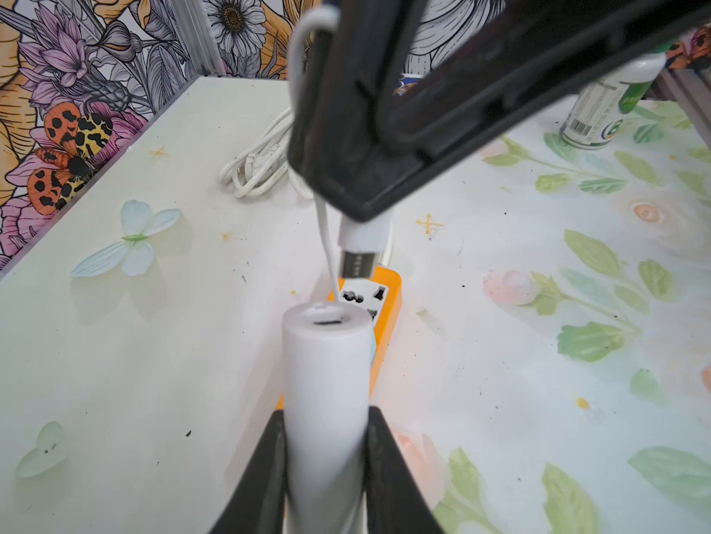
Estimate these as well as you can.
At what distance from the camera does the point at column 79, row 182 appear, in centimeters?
38.2 centimeters
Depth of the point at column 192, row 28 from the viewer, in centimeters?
51.2 centimeters
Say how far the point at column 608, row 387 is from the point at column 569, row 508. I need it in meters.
0.083 meters
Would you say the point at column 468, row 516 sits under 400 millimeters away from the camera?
Yes
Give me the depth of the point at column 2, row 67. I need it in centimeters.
28.1 centimeters
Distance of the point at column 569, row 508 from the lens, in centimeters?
19.4 centimeters
